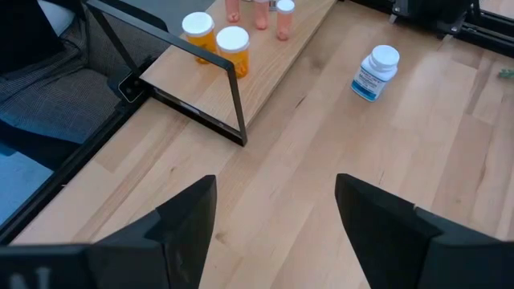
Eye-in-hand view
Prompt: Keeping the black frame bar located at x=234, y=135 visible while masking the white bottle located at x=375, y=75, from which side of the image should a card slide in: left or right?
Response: right

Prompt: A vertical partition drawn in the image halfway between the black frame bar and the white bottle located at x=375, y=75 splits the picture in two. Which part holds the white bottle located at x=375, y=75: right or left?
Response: right

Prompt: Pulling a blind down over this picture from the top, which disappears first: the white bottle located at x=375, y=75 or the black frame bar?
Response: the white bottle

